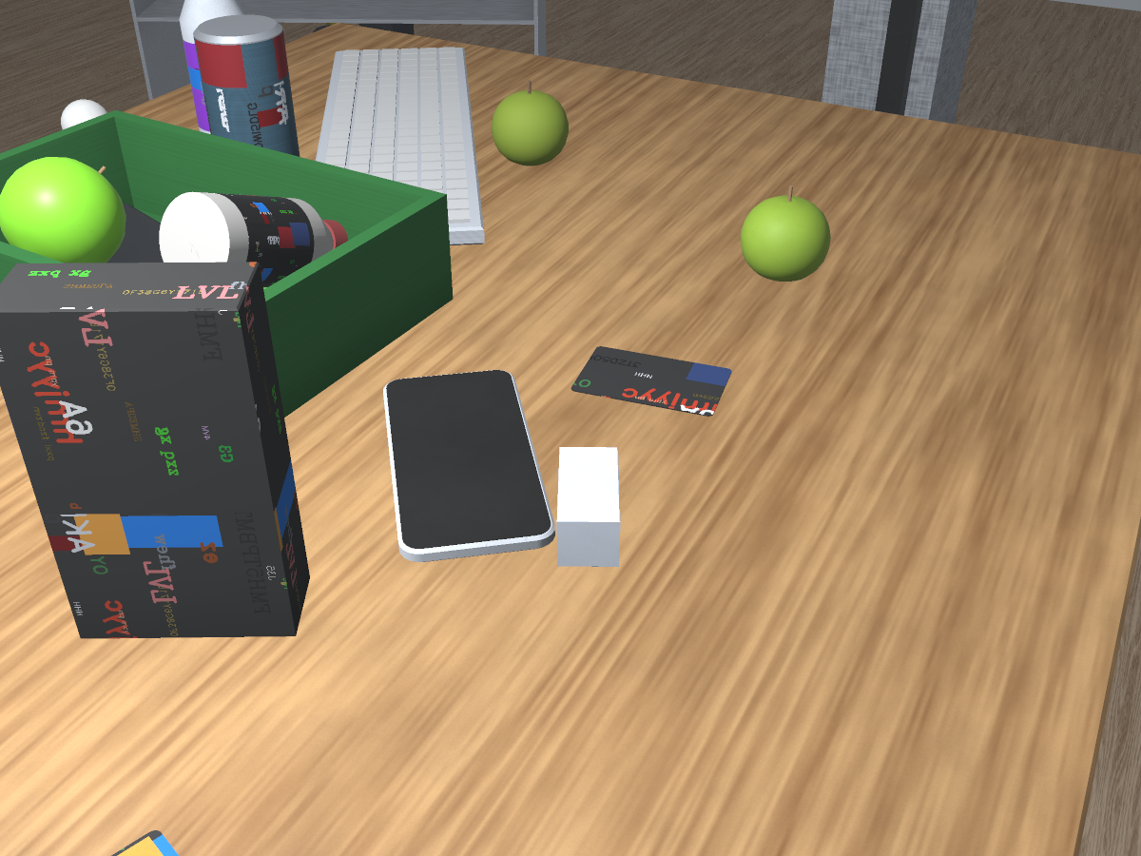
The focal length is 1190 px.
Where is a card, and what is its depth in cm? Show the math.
Pixel: (653, 380)
Edge pixels: (584, 367), (722, 393)
Size in pixels = √((722 - 584)² + (393 - 367)²) = 140 px
True size ≈ 8.5 cm
Depth = focal length × true size / size in pixels = 1190 × 8.5 / 140 = 72.2 cm
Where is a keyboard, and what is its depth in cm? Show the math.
Pixel: (407, 126)
Edge pixels: (316, 152), (474, 143)
Size in pixels = √((474 - 316)² + (152 - 143)²) = 158 px
True size ≈ 13.0 cm
Depth = focal length × true size / size in pixels = 1190 × 13.0 / 158 = 97.9 cm
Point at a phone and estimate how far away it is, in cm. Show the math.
Pixel: (464, 467)
Edge pixels: (392, 472), (536, 456)
Size in pixels = √((536 - 392)² + (472 - 456)²) = 145 px
True size ≈ 7.6 cm
Depth = focal length × true size / size in pixels = 1190 × 7.6 / 145 = 62.4 cm
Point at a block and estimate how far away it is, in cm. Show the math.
Pixel: (589, 507)
Edge pixels: (557, 506), (619, 506)
Size in pixels = 619 - 557 = 62 px
True size ≈ 2.9 cm
Depth = focal length × true size / size in pixels = 1190 × 2.9 / 62 = 55.7 cm
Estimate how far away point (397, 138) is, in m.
0.999
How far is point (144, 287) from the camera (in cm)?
45.1
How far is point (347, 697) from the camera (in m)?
0.502
